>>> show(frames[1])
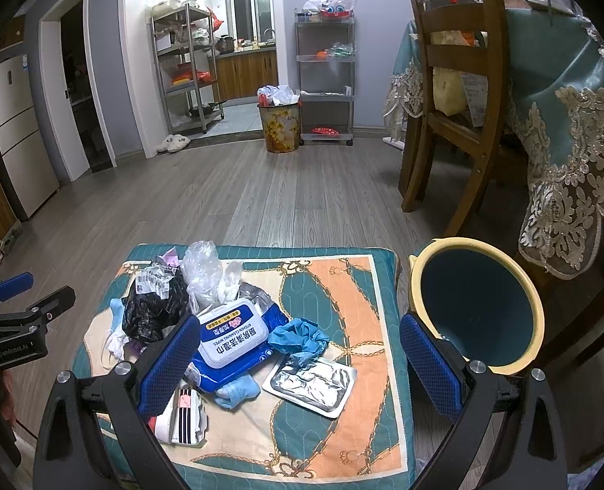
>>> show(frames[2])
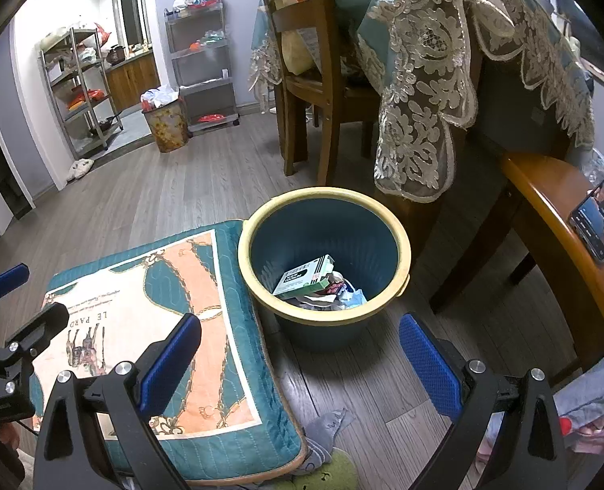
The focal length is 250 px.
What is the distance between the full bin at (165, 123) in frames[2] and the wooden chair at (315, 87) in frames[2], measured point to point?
102.3 centimetres.
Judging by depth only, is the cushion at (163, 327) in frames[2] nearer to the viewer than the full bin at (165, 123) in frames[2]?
Yes.
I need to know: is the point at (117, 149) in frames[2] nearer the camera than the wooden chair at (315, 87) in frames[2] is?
No.
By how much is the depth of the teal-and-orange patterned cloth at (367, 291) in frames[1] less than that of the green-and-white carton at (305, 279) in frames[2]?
9.7 centimetres.
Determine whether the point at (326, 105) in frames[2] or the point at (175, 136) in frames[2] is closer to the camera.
The point at (326, 105) in frames[2].
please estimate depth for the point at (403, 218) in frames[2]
40.7 centimetres.
